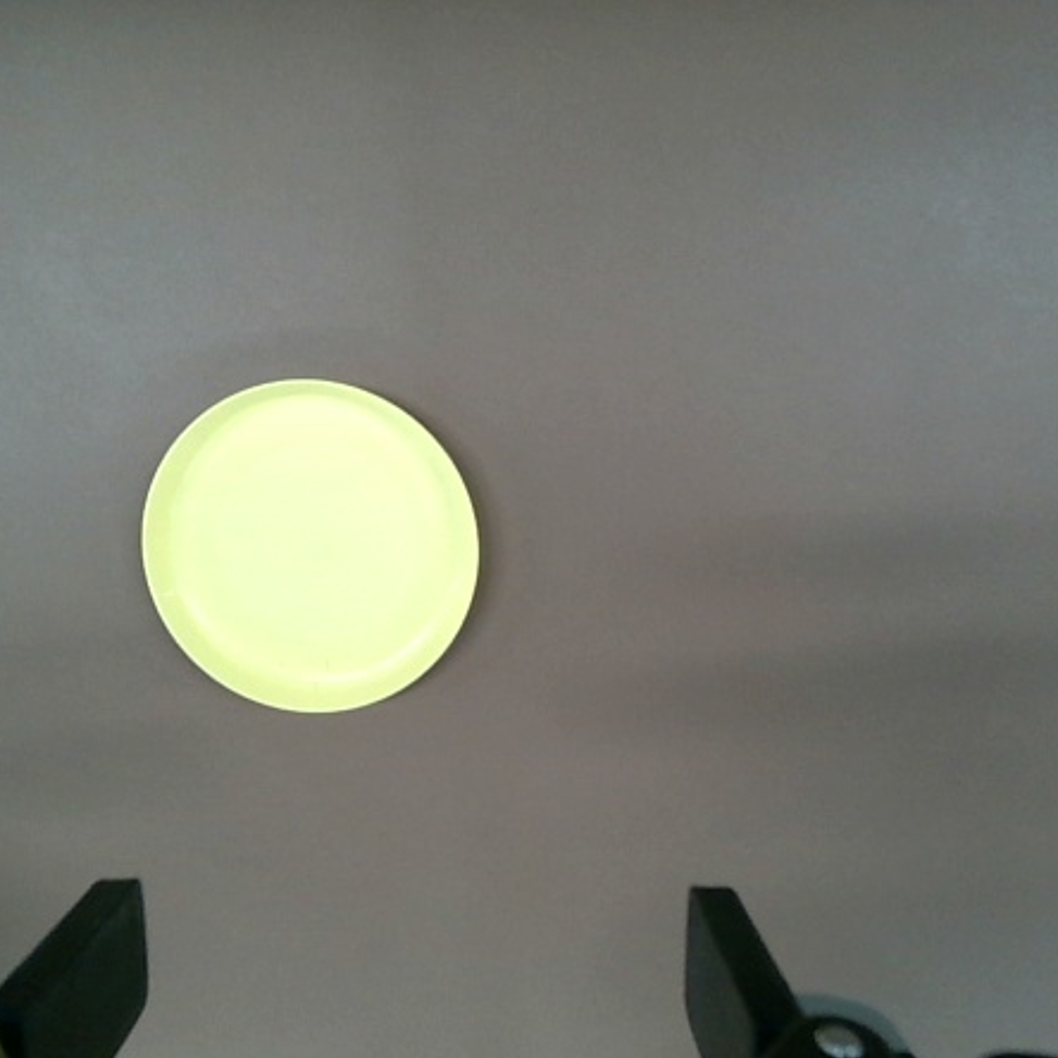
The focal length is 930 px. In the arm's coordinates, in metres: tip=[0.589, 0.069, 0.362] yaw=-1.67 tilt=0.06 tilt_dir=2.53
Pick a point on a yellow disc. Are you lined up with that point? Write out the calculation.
Yellow disc: at (308, 520)
Going straight down, the gripper lands at: (480, 568)
Offset right in the image ≈ -0.097 m
Offset up in the image ≈ 0.028 m
Image right, in the arm's axes = (cos(yaw), sin(yaw)) = (cos(-1.67), sin(-1.67)) = (-0.099, -0.995)
Image up, in the arm's axes = (-sin(yaw), cos(yaw)) = (0.995, -0.099)
Move = offset right * image right + offset up * image up = -0.097 * (-0.099, -0.995) + 0.028 * (0.995, -0.099) = (0.037, 0.094) m
New position = tip + move = (0.589, 0.069) + (0.037, 0.094) = (0.626, 0.163) m
Length of the move = sqrt(0.037^2 + 0.094^2) = 0.101 m
Lined up (within 0.02 m)? 0.101 >= 0.02, so no
